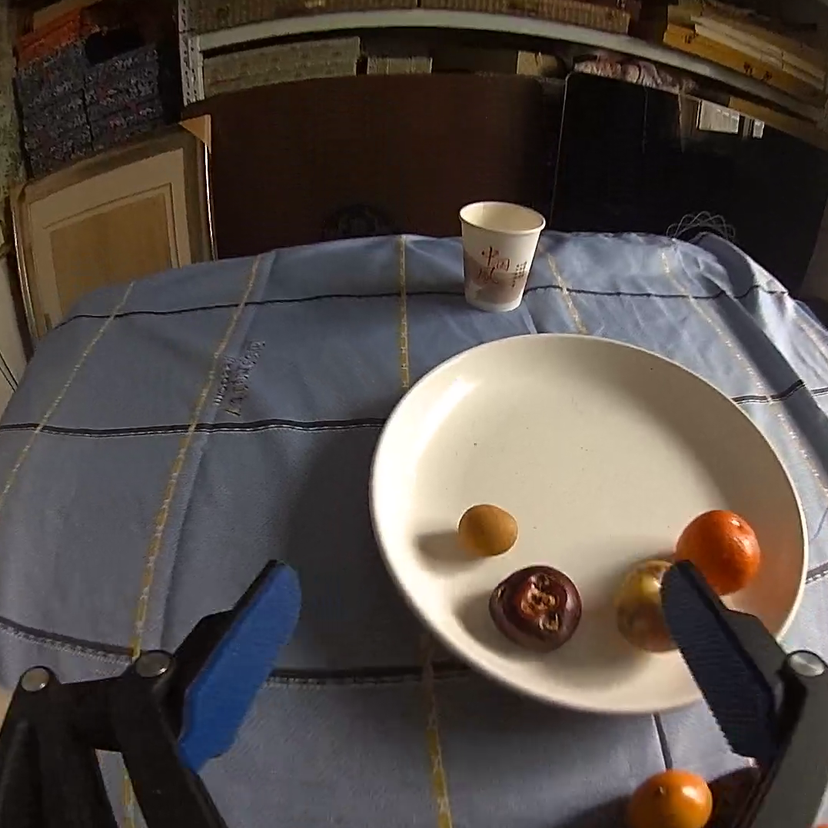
In terms of real-world dimensions, which object is larger, the small tan round fruit at pixel (487,530) or the paper cup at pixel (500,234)?
Answer:
paper cup
The small tan round fruit at pixel (487,530) stays put while the paper cup is moved to it. Is that move closer to the camera or farther from the camera?
Answer:
closer
With respect to the dark fruit at pixel (534,606), where is the paper cup in depth from the camera: closer or farther?
Answer:
farther
Down or up in the picture: which way must the small tan round fruit at pixel (487,530) go to end up at the paper cup?
Answer:
up
If the robot picked up the paper cup and carried it over to the dark fruit at pixel (534,606), would it move up or down in the image?
Answer:
down
